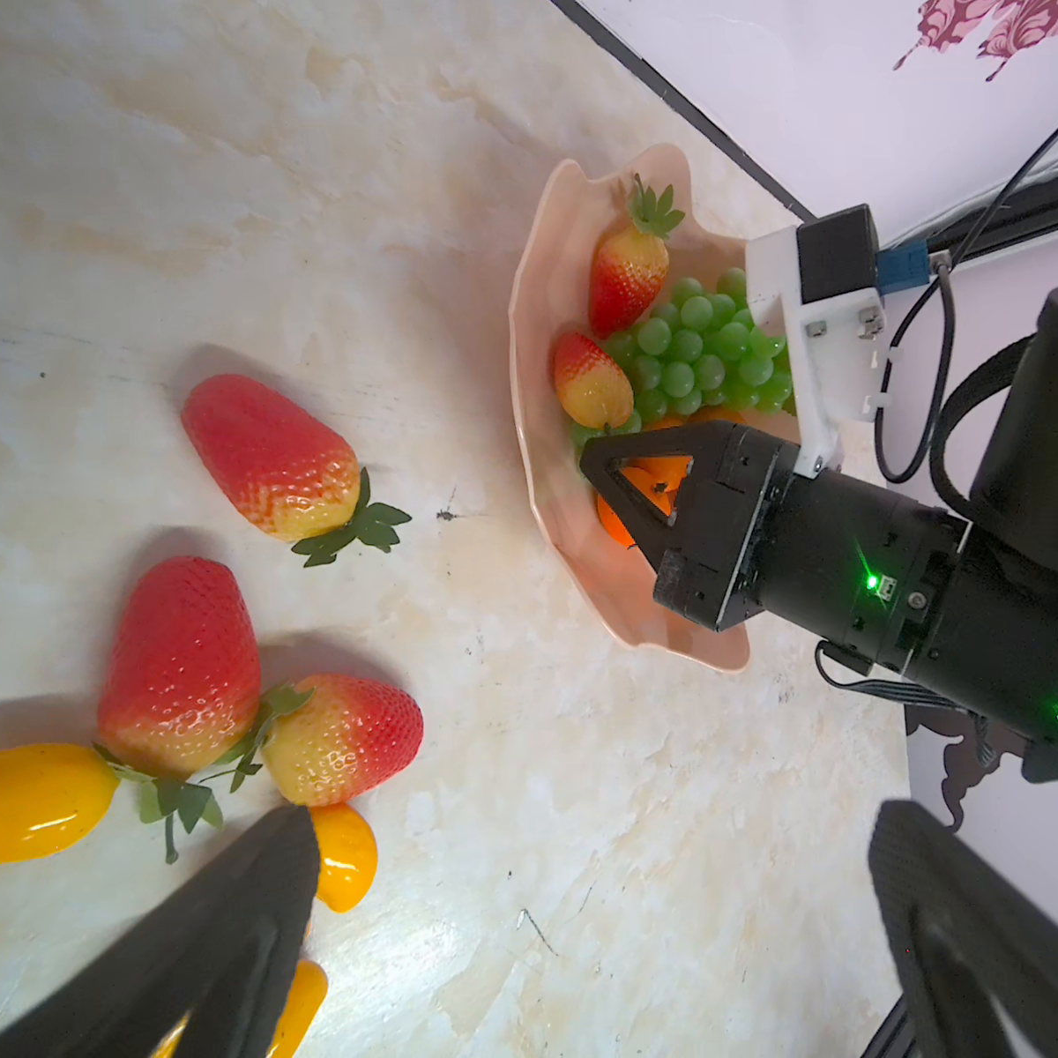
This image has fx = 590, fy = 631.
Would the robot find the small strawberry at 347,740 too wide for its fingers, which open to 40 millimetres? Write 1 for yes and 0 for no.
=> 1
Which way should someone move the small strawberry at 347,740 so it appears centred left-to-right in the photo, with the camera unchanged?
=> Right
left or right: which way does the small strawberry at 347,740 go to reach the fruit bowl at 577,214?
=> Right
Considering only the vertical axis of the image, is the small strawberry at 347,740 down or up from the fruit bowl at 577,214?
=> Down
